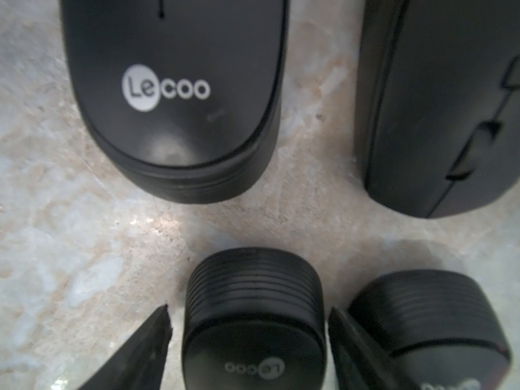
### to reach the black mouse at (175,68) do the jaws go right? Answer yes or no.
No

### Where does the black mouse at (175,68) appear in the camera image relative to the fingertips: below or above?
Above

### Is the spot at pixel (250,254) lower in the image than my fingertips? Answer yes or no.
No

